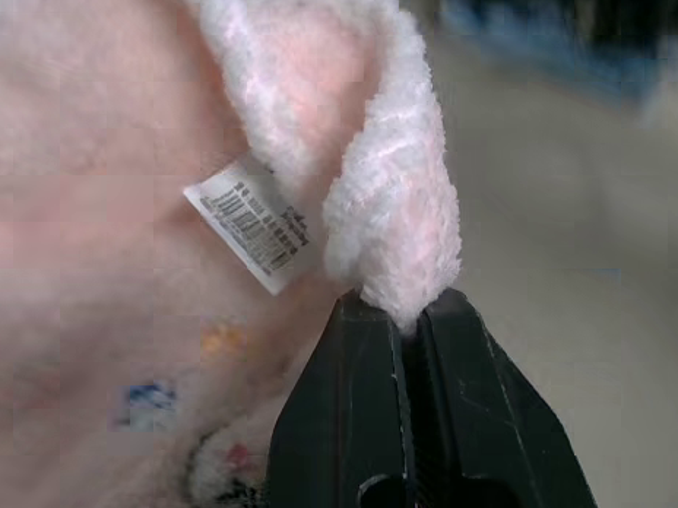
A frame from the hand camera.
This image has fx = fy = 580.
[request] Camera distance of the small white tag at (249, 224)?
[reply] From the viewpoint of this photo, the small white tag at (249, 224) is 11.3cm away.
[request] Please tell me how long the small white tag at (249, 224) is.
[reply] The length of the small white tag at (249, 224) is about 2.6cm.
